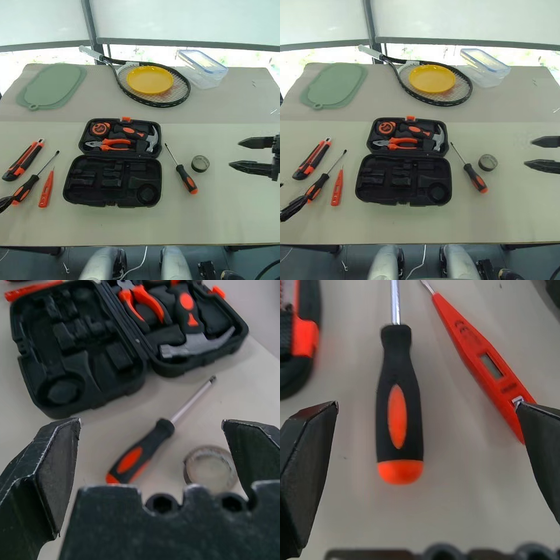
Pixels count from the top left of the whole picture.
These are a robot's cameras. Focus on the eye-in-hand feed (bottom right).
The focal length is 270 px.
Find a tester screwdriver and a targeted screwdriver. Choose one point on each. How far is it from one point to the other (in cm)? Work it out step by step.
Tester screwdriver: pixel (478, 358), depth ≈ 14.7 cm
Targeted screwdriver: pixel (398, 417), depth ≈ 12.7 cm
Gap in the image plane ≈ 5.3 cm
Depth gap = 14.7 - 12.7 = 2.0 cm
Total distance = √(gap in the image plane² + depth gap²) = √(5.3² + 2.0²) = 5.7 cm
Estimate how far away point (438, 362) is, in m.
0.159
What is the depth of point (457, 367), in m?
0.157
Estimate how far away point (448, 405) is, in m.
0.151
